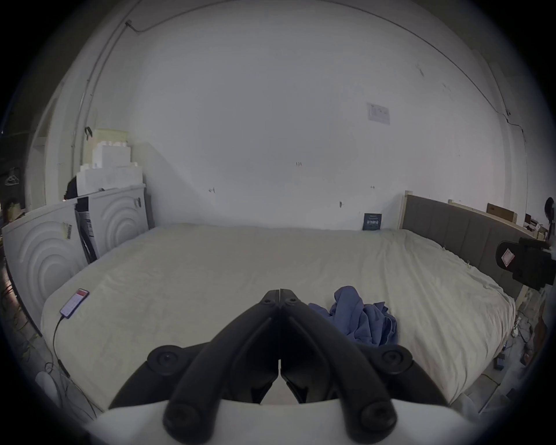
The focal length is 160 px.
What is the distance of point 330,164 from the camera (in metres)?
1.119

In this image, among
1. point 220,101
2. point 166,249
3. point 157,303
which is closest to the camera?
point 157,303

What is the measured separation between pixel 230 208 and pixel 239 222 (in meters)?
0.128

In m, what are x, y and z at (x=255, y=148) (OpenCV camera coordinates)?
(-0.160, -0.534, 1.094)

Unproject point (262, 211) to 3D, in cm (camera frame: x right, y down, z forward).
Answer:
(-11.6, -9.0, 121.1)

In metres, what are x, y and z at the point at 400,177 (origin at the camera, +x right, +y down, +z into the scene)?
(1.043, -0.393, 1.121)

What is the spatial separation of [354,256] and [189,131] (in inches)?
55.72

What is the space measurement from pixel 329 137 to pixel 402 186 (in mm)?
767

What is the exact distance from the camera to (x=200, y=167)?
112.3 cm

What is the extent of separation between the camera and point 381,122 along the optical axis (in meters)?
1.008

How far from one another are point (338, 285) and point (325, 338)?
516 mm

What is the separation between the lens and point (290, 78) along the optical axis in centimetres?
93.5

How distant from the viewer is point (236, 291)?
483 millimetres

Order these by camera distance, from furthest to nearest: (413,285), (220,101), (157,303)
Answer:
(220,101) → (413,285) → (157,303)

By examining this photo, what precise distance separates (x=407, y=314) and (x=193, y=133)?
1.598 metres

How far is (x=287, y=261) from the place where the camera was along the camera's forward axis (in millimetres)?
678

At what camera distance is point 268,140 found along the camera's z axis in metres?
1.078

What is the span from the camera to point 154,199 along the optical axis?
3.881 feet

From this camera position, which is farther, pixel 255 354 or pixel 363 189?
pixel 363 189

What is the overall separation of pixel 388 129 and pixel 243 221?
4.647 ft

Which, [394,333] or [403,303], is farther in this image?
[403,303]

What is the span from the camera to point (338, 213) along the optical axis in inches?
47.87

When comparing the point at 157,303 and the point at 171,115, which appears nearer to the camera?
the point at 157,303
